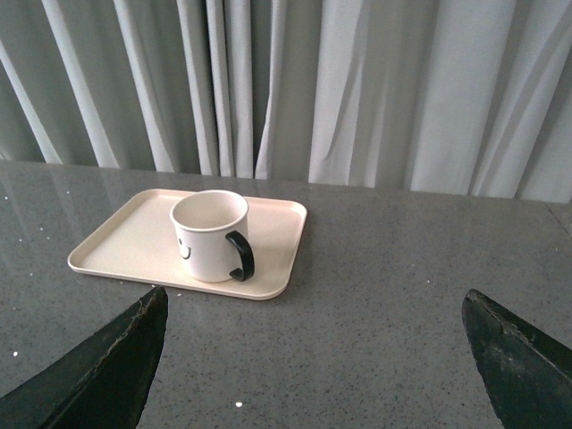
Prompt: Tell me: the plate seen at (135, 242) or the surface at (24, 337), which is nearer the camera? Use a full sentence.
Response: Between the plate seen at (135, 242) and the surface at (24, 337), the lens is nearest to the surface at (24, 337).

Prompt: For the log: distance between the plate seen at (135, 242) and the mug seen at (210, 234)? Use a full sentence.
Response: The straight-line distance between the plate seen at (135, 242) and the mug seen at (210, 234) is 0.180m.

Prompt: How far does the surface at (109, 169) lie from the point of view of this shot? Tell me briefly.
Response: The surface at (109, 169) appears at a camera distance of 0.743m.

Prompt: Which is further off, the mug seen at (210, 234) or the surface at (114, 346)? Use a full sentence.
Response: Out of the mug seen at (210, 234) and the surface at (114, 346), the one further from the camera is the mug seen at (210, 234).

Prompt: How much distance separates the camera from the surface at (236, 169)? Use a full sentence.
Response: The distance from the camera to the surface at (236, 169) is 0.701m.

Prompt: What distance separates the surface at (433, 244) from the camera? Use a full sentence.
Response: Relative to the camera, the surface at (433, 244) sits at a depth of 0.517m.

